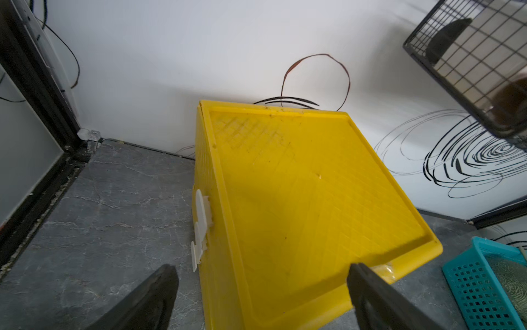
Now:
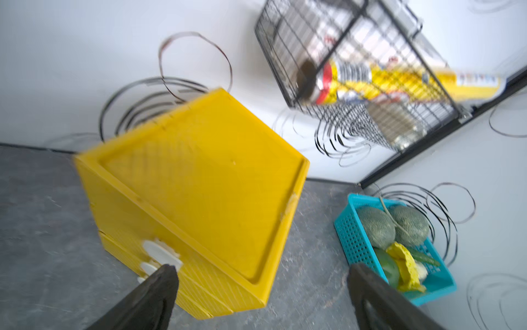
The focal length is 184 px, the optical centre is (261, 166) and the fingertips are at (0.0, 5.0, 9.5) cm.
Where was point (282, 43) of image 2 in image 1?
[469, 55]
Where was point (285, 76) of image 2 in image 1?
[480, 96]
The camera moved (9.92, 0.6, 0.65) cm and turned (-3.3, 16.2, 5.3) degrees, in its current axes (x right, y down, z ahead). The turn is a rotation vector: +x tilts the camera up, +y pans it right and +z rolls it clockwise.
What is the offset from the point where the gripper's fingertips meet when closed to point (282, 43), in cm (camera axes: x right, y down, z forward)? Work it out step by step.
Match in image 1: (469, 55)
Lens distortion: small
With the camera's turn undone = (469, 55) rotated by (3.3, -16.2, -5.3) degrees = (373, 53)
Parallax in x = 373 - 282 = 91 px
Pixels from centre = 373 - 261 = 112 px
Depth = (focal length * move right - pixels from centre * move ahead) / parallax = (184 * 9.92 - 112 * 0.65) / 91 = (1825.28 - 72.8) / 91 = 1752.48 / 91 = 19.3 cm
Right of the camera: about 2.2 cm
Down from the camera: about -12.1 cm
From the fingertips = (right, down, depth) - fingertips = (2.2, -12.1, 19.3) - (0.0, 5.0, 9.5) = (2.2, -17.1, 9.8) cm
If I closed now, would that point be between the fingertips? no
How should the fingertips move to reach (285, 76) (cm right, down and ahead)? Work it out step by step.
Match in image 1: (480, 96)
Lens distortion: small
With the camera's turn undone = (480, 96) rotated by (3.3, -16.2, -5.3) degrees = (381, 87)
Parallax in x = 381 - 285 = 96 px
Pixels from centre = 381 - 261 = 120 px
Depth = (focal length * move right - pixels from centre * move ahead) / parallax = (184 * 9.92 - 120 * 0.65) / 96 = (1825.28 - 78) / 96 = 1747.28 / 96 = 18.2 cm
Right of the camera: about 2.4 cm
Down from the camera: about -8.3 cm
From the fingertips = (right, down, depth) - fingertips = (2.4, -8.3, 18.2) - (0.0, 5.0, 9.5) = (2.4, -13.3, 8.7) cm
If I closed now, would that point be between the fingertips? no
